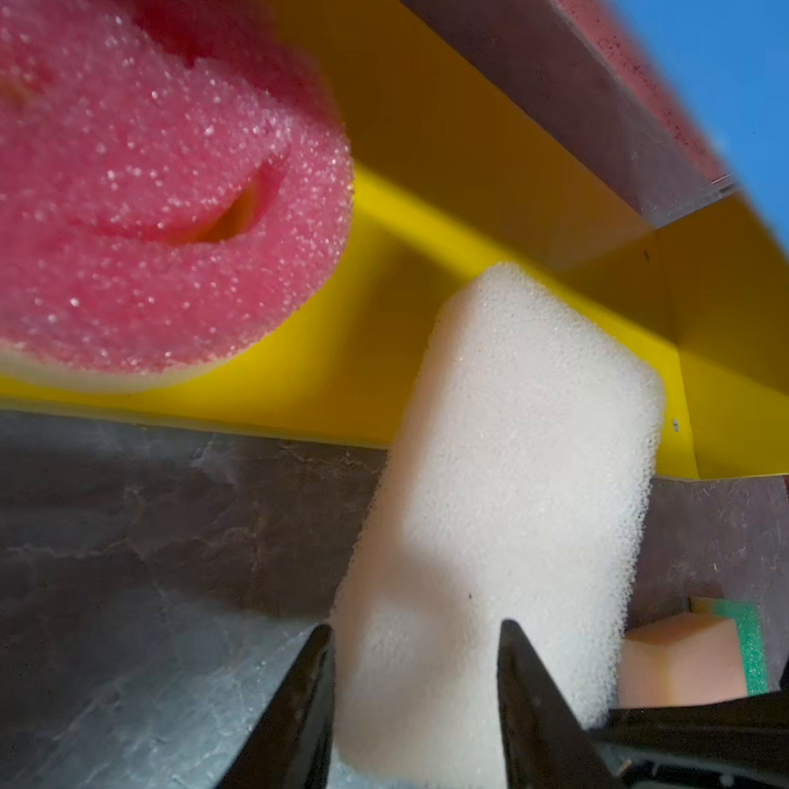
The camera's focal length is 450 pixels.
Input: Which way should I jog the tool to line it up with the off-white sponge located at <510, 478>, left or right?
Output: Right.
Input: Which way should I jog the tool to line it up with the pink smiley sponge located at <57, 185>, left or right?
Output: Left.
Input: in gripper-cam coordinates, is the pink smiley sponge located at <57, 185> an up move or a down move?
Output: Up.
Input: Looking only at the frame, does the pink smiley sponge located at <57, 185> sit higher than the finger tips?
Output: Yes.
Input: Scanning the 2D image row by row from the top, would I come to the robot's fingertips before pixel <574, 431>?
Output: No.
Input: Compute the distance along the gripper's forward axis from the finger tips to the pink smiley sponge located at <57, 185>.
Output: Approx. 0.024 m.
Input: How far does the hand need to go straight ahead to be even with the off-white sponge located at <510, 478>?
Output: Approx. 0.029 m.
